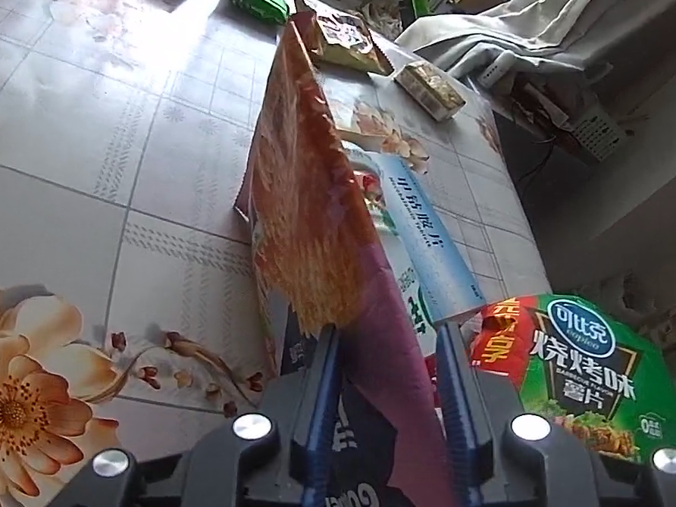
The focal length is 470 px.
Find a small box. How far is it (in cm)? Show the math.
Location: (430, 89)
Opposite edges: (407, 65), (455, 113)
Size in the image = sqrt((455 - 407)^2 + (113 - 65)^2) = 68 px
Physical size: about 7.6 cm
Depth = focal length * physical size / size in the image = 470 * 7.6 / 68 = 52.5 cm
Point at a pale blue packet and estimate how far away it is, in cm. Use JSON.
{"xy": [429, 242], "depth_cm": 30.6}
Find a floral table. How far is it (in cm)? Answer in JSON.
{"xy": [4, 174], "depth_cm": 17.3}
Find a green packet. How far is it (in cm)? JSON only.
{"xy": [256, 0], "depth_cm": 39.5}
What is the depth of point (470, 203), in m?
0.447
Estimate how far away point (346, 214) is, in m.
0.114
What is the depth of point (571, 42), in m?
1.053
